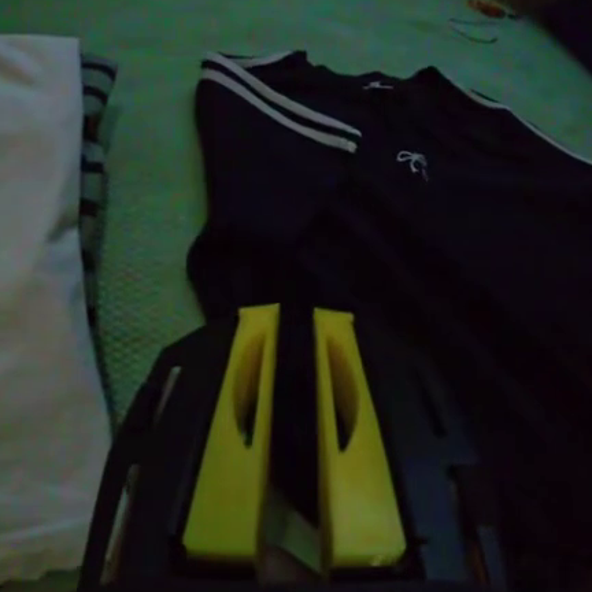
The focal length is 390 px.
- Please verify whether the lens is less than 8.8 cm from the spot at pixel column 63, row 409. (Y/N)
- N
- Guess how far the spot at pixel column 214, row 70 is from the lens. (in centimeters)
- 42.2 cm
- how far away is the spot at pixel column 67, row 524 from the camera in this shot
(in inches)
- 7.5 in
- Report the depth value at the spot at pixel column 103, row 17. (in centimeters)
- 53.4 cm
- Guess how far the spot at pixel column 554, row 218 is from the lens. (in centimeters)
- 46.5 cm
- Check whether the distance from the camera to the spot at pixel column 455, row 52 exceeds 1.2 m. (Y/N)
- N
